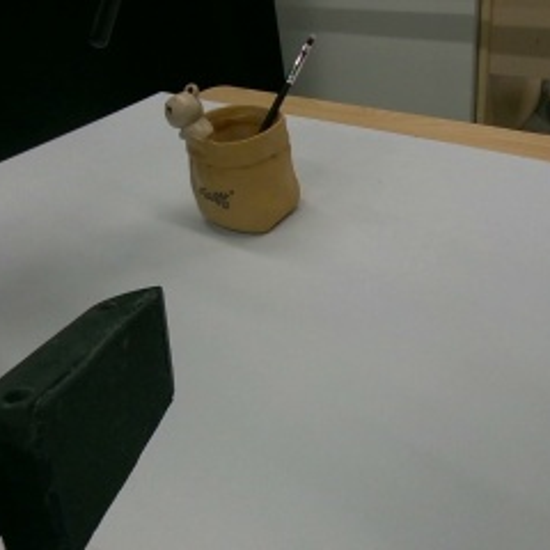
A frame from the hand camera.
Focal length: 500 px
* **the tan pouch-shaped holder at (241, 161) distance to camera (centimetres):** 34.8
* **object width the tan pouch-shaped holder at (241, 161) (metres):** 0.078
